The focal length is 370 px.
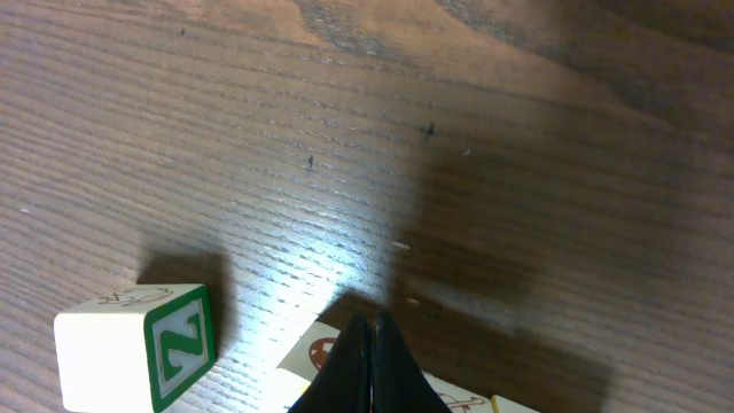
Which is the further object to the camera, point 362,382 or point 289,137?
point 289,137

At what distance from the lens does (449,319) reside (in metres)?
0.11

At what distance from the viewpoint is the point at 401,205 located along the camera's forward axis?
0.374 ft

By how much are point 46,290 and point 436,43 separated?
0.553 ft

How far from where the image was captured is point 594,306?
10.6 cm

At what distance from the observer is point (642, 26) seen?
0.322 ft

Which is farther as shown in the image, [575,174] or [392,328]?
[575,174]

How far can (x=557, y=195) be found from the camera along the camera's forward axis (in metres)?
0.10

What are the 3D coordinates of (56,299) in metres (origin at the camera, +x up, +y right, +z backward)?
(-0.037, -0.118, -0.142)

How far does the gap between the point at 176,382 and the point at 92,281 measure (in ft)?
0.19

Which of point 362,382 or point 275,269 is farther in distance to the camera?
point 275,269

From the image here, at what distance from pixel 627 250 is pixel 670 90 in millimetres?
44

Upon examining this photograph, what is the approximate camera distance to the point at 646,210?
101 mm

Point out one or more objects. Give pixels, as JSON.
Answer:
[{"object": "small cream wooden block", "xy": [305, 352]}]

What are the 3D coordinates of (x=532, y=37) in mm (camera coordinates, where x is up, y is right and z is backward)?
(47, 47, -103)

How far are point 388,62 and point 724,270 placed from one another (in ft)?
0.35

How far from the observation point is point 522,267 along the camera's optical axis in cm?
10.9

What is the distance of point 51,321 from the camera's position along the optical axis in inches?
5.65
